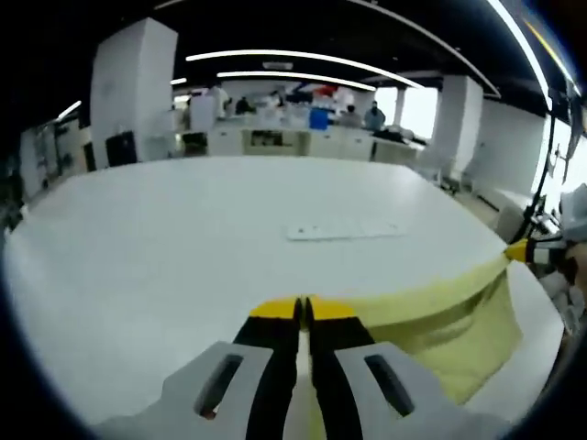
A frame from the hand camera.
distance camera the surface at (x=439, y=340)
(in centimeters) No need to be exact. 16 centimeters.
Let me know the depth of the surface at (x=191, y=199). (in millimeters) 462 millimeters.
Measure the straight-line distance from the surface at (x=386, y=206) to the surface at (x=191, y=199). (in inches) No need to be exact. 21 inches.
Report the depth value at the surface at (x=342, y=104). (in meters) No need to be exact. 5.41 meters.
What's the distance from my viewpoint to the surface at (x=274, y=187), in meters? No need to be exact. 0.56 meters.
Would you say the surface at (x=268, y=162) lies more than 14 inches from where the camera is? Yes.
